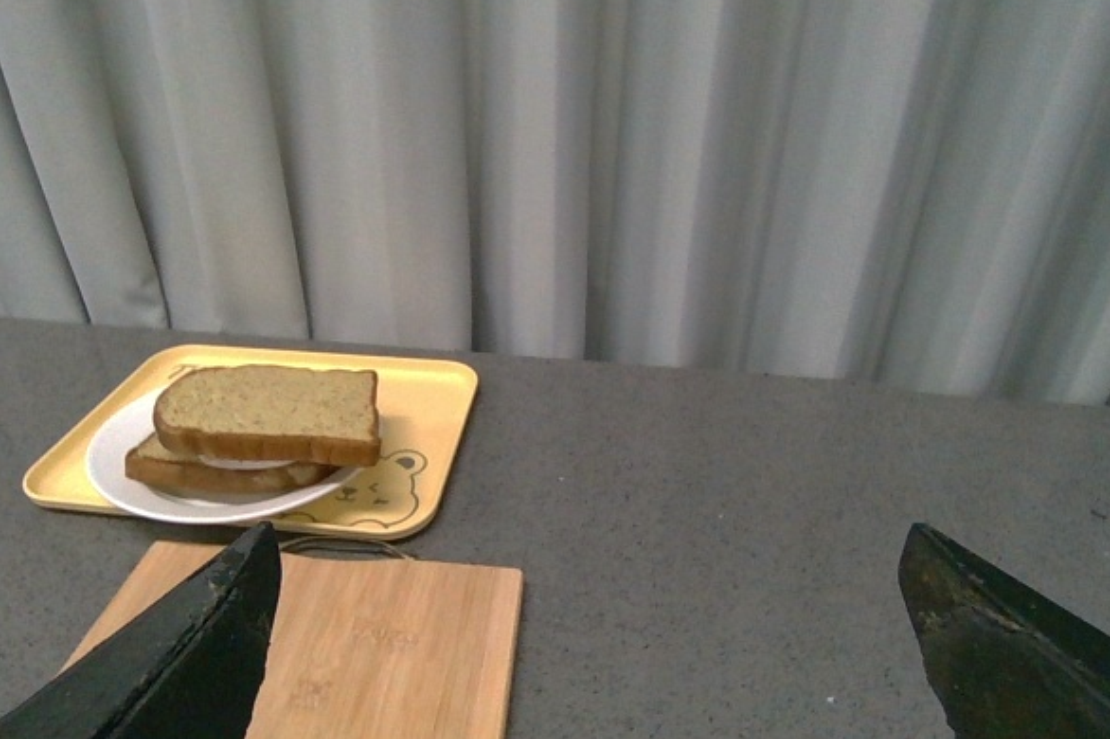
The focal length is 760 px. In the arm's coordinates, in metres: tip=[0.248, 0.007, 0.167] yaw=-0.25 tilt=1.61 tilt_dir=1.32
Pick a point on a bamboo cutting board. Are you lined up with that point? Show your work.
Bamboo cutting board: pixel (362, 686)
Where the gripper would land, going straight down: below the picture
Gap right in the picture ≈ -0.093 m
Gap up in the picture ≈ 0.186 m
Picture right, in the arm's axes = (cos(yaw), sin(yaw)) = (cos(-0.25), sin(-0.25)) = (0.969, -0.247)
Picture up, in the arm's axes = (-sin(yaw), cos(yaw)) = (0.247, 0.969)
Move = gap right × picture right + gap up × picture up = -0.093 × (0.969, -0.247) + 0.186 × (0.247, 0.969) = (-0.044, 0.203) m
Target = tip + move = (0.248, 0.007) + (-0.044, 0.203) = (0.204, 0.210) m
Length of the move = √((-0.044)² + 0.203²) = 0.208 m
Lined up (within 0.02 m)? 0.208 ≥ 0.02, so no
